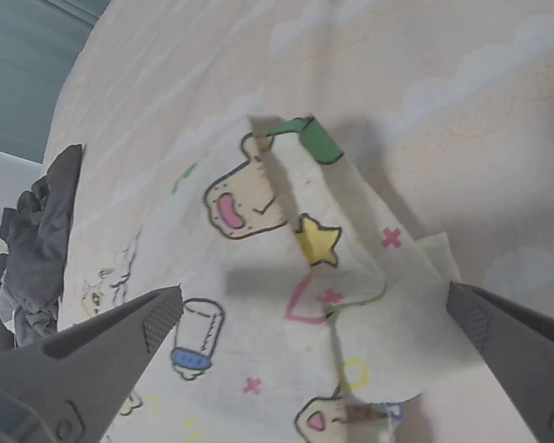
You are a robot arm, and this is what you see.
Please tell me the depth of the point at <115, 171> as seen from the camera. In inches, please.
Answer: ~12.5 in
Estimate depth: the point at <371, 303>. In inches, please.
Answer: ~3.9 in
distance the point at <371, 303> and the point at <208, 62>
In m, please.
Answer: ~0.219 m
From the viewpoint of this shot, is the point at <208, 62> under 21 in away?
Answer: yes
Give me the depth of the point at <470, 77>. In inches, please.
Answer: ~3.5 in
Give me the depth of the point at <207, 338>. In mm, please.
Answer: ~111 mm
